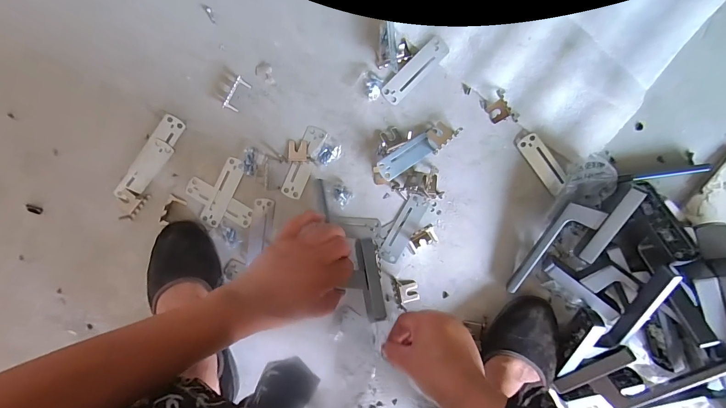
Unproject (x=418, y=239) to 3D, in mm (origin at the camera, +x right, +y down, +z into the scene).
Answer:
(72, 45, 441)

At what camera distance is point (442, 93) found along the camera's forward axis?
43.1 cm

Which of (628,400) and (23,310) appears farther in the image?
(23,310)

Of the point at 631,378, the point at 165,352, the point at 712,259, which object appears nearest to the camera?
the point at 165,352

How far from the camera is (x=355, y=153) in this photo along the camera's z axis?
443 mm

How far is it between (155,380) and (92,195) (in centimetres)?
30.4

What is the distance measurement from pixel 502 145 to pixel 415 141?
4.47 inches

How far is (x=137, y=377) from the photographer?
25.9cm

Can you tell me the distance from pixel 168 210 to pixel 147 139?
95 millimetres

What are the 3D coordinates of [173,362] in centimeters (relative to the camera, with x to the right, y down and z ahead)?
(-15.6, 13.1, 28.1)

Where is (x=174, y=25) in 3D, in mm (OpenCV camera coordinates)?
(-239, -226, 433)

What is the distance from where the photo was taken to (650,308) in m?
0.383

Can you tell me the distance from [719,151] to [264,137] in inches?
22.81

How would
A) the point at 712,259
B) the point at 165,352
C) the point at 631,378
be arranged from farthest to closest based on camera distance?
the point at 631,378, the point at 712,259, the point at 165,352

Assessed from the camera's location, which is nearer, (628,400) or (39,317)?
(628,400)

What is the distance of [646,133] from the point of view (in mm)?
434

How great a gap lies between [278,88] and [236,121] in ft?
0.229

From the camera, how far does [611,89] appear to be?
0.414 metres

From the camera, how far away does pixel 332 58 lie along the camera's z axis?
0.430 m

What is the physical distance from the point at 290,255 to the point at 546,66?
14.70 inches

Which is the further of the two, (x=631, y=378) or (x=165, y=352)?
(x=631, y=378)

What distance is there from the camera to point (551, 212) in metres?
0.424

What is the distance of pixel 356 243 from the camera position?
0.434 m
